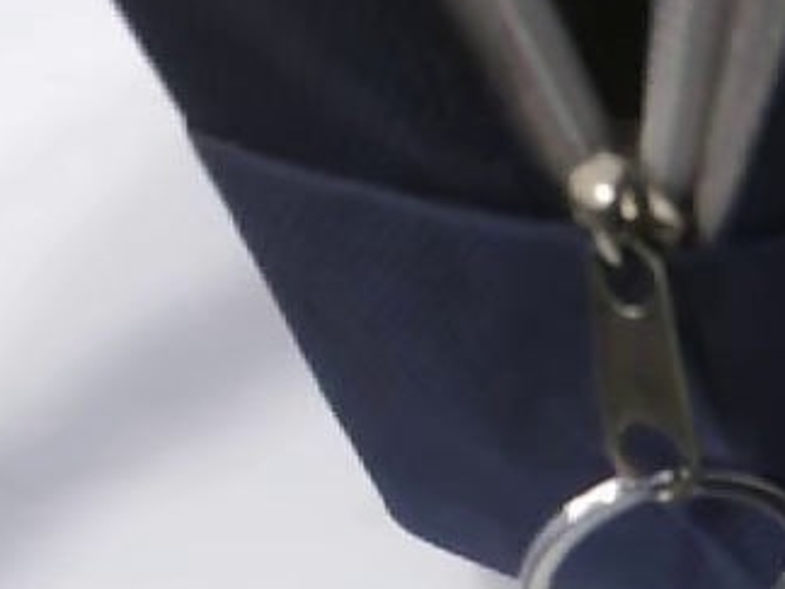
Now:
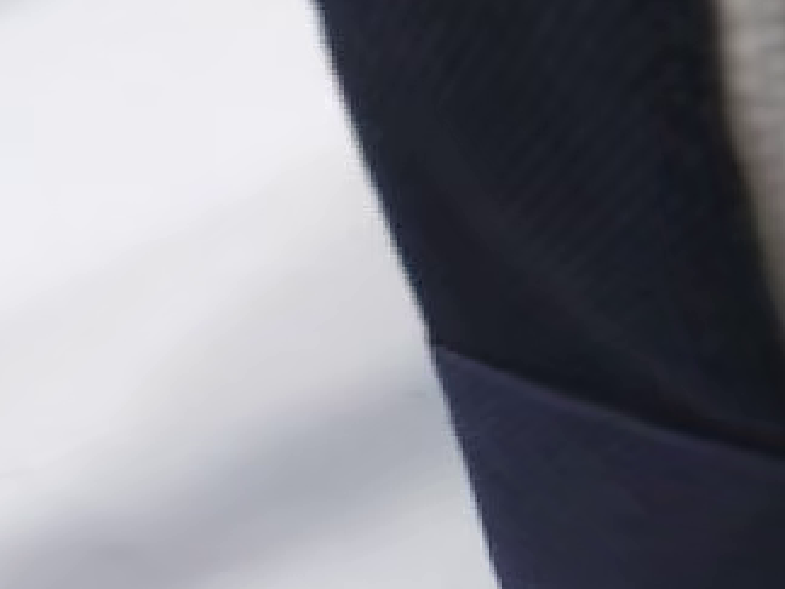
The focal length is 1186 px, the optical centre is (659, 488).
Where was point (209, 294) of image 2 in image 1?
[54, 210]
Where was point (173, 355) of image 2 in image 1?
[21, 273]
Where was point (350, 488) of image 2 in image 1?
[211, 379]
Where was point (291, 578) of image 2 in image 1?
[159, 472]
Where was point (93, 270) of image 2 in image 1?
out of view
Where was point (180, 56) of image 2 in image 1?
out of view
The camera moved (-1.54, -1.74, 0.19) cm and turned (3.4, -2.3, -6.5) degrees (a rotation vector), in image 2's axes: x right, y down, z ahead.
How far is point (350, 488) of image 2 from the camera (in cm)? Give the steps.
Match in image 1: (211, 379)
Lens distortion: small
Corrected for the turn = (211, 379) rotated by (-3.4, 2.3, 6.5) degrees = (277, 404)
Parallax in y = 404 - 488 = -84 px
Pixels from centre = 404 - 488 = -84 px
Depth = (focal length * move down - pixels from centre * move ahead) / parallax = (1186 * (-1.74) - (-84) * 0.19) / (-84) = (-2063.64 - (-15.96)) / (-84) = -2047.68 / (-84) = 24.4 cm
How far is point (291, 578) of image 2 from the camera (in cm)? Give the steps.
Match in image 1: (159, 472)
Lens distortion: small
Corrected for the turn = (159, 472) rotated by (-3.4, 2.3, 6.5) degrees = (215, 489)
Parallax in y = 489 - 578 = -89 px
Pixels from centre = 489 - 488 = 1 px
Depth = (focal length * move down - pixels from centre * move ahead) / parallax = (1186 * (-1.74) - 1 * 0.19) / (-89) = (-2063.64 - 0.19) / (-89) = -2063.83 / (-89) = 23.2 cm
